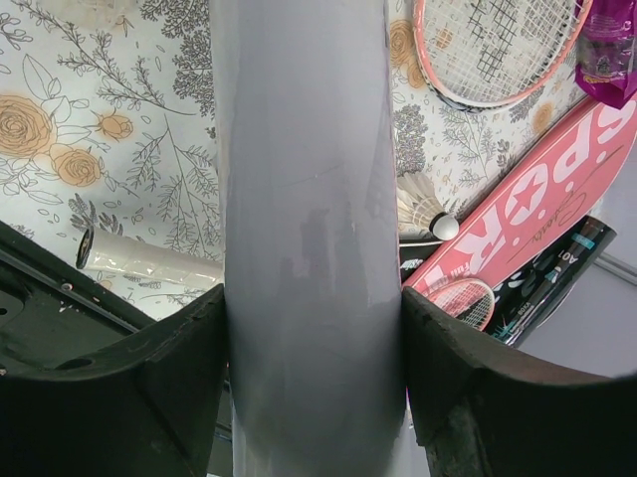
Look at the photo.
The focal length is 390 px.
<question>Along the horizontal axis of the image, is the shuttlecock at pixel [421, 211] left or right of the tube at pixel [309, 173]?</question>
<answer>Right.</answer>
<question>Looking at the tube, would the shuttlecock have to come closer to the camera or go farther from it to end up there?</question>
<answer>Closer.</answer>
